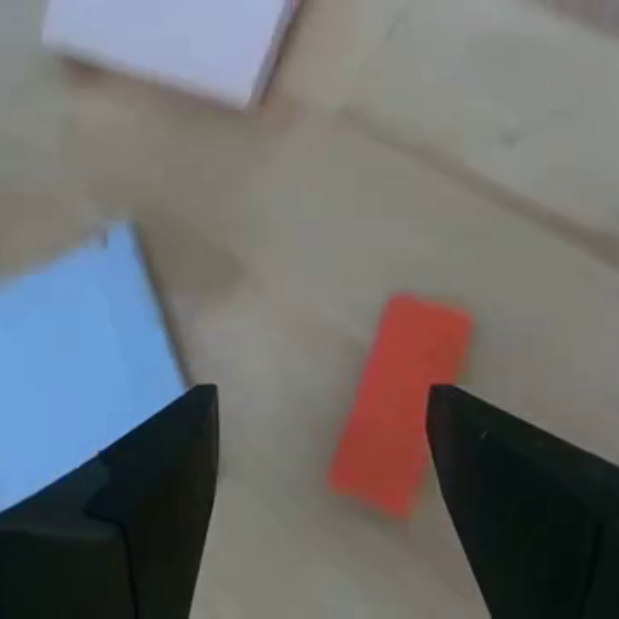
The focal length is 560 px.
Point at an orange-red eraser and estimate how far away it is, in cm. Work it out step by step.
Position in the image: (399, 401)
Edges: (366, 504), (434, 303)
Span in pixels = sqrt((434 - 366)**2 + (504 - 303)**2) = 212 px
Actual span ~ 4.8 cm
Depth = focal length * actual span / span in pixels = 560 * 4.8 / 212 = 12.7 cm
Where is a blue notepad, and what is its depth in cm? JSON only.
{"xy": [49, 394], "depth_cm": 15.6}
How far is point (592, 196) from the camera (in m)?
0.126
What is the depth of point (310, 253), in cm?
14.4
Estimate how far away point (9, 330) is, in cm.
16.2
